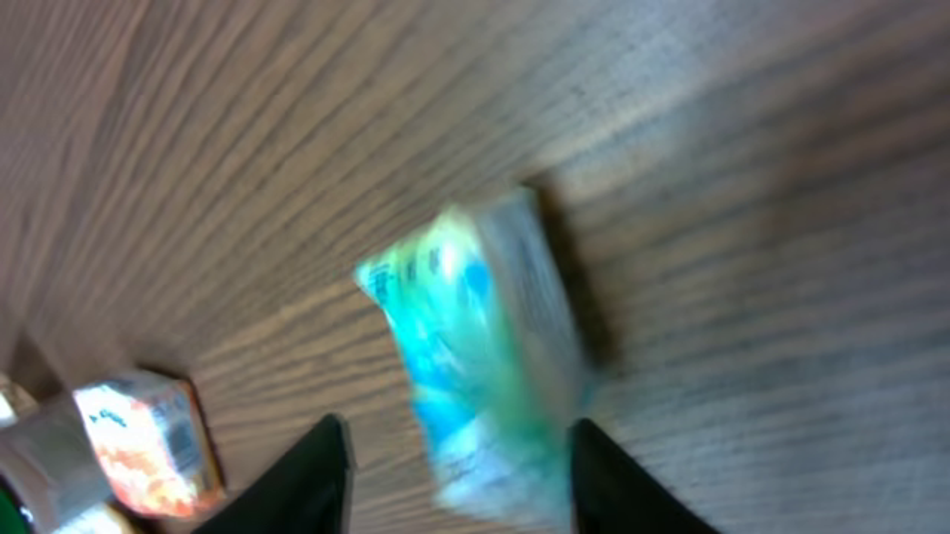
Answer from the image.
Q: Check the distance from my fingertips to the teal packet seen at (463, 284). I need it in centimetres.
A: 3.1
Q: In this picture, the orange-and-white packet seen at (137, 407) is left of the gripper or right?
A: left
Q: What's the approach distance from the fingertips to the orange-and-white packet seen at (137, 407)? I need it in centimetres.
A: 10.4
